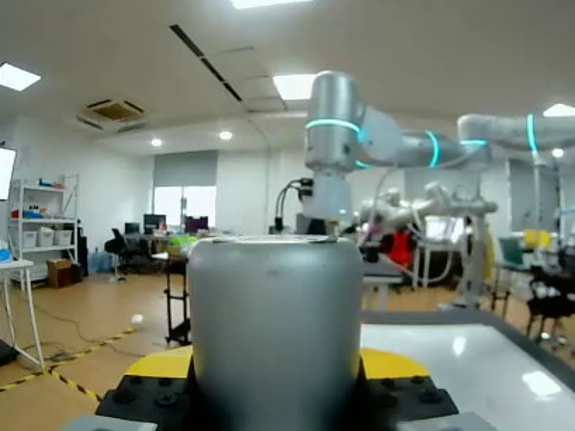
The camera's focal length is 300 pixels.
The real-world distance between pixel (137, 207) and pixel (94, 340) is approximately 393.7 centimetres.
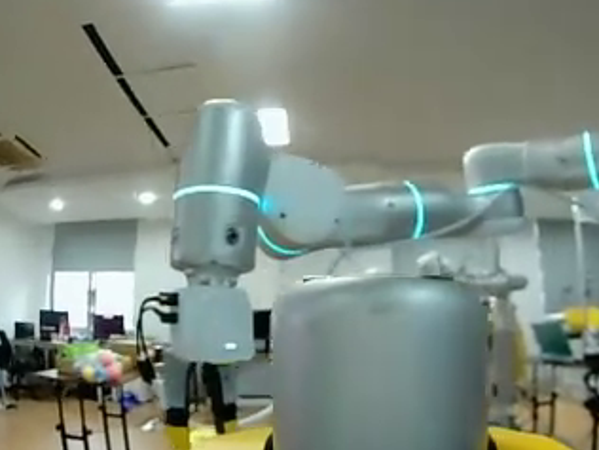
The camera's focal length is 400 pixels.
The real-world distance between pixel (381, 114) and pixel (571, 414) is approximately 300.1 centimetres.
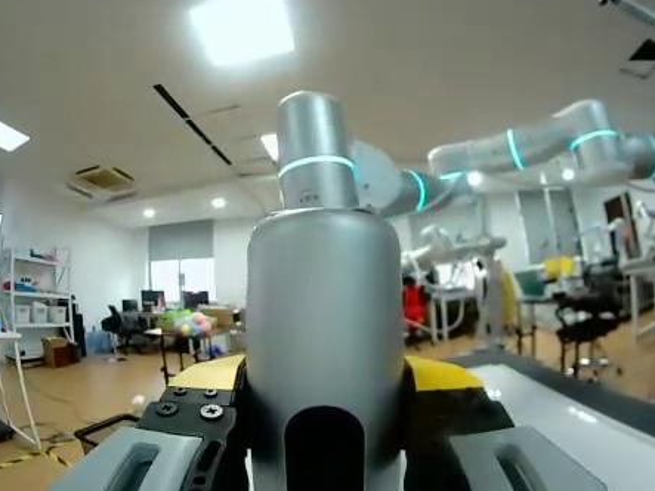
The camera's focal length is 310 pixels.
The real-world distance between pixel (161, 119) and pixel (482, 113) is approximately 328.6 centimetres.
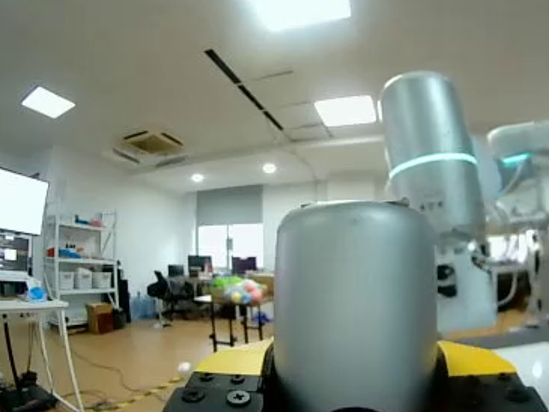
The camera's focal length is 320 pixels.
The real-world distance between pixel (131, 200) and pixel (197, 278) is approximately 174.2 centimetres.
